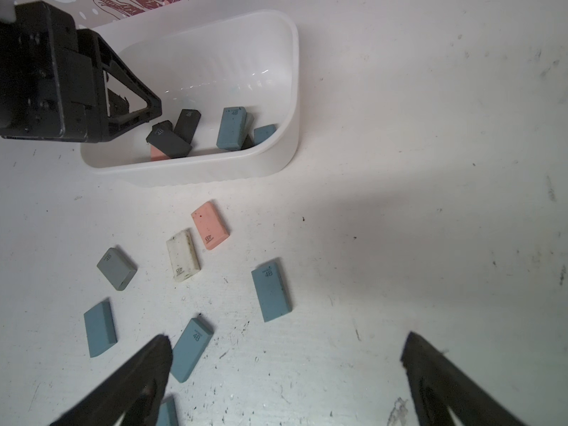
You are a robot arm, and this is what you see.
**Question:** Tell me the distance between the camera and the spot at (286, 305). Use cm.
**Answer:** It's 21.1 cm away.

**Question:** Tell me: the spot at (71, 196) or the spot at (123, 249), which is nearer the camera?
**Answer:** Closer: the spot at (123, 249)

**Question:** Report the depth value at the spot at (65, 272). Use cm.
**Answer:** 29.8 cm or so.

**Question:** Please estimate how far the spot at (566, 139) lies from the spot at (65, 272). Use cm.
**Answer:** Somewhere around 53.6 cm.

**Question:** the depth at the spot at (489, 347), in cm?
**Answer:** The spot at (489, 347) sits about 17.5 cm away.

**Question:** What's the camera's distance to the spot at (541, 138), in cm?
**Answer:** Somewhere near 20.6 cm.

**Question:** For this image, determine the depth of the spot at (566, 139). Use cm.
**Answer:** I'd say 20.1 cm.

